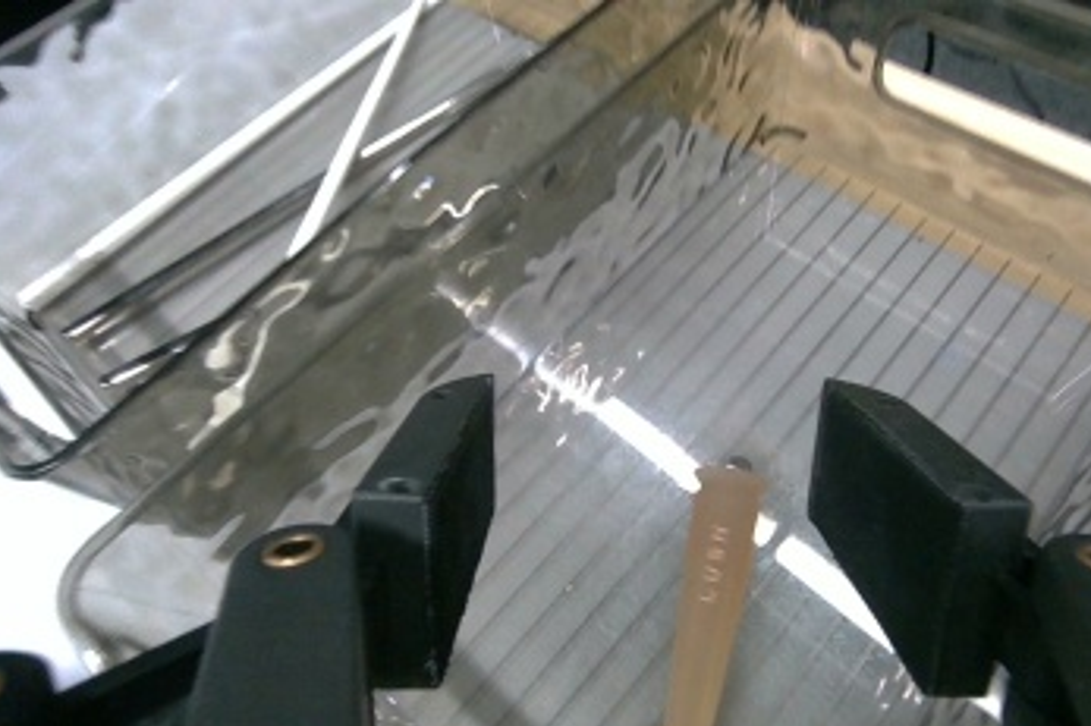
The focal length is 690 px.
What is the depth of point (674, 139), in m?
0.217
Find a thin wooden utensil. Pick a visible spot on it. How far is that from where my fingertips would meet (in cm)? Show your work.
Where the fingertips would meet: pixel (641, 417), depth ~ 11.2 cm
Thin wooden utensil: pixel (708, 605), depth ~ 18.7 cm
Ahead = object depth - fingertip depth = 18.7 - 11.2 = 7.5 cm
Right of the fingertips ~ 2.4 cm
Down from the fingertips ~ 5.6 cm
Total distance = sqrt(ahead**2 + right**2 + down**2) = sqrt(7.5**2 + 2.4**2 + 5.6**2) = 9.7 cm
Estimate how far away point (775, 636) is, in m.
0.181
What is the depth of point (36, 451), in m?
0.158
